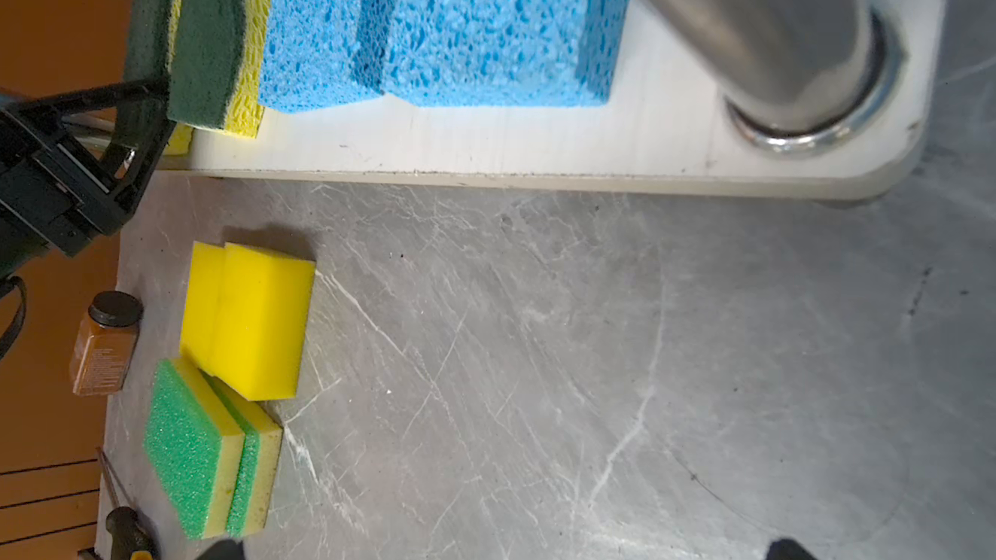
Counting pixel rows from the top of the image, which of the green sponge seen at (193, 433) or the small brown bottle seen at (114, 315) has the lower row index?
The small brown bottle

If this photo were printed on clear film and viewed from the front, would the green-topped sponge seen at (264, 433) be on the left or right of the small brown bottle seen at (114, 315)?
Right

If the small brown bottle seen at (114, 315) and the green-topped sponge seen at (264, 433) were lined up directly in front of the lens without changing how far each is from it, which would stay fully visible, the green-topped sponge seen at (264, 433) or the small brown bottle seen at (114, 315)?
The green-topped sponge

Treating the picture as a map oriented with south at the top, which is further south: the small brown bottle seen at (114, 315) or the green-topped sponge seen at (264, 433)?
The small brown bottle

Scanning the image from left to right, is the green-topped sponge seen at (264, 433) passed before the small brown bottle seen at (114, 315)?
No

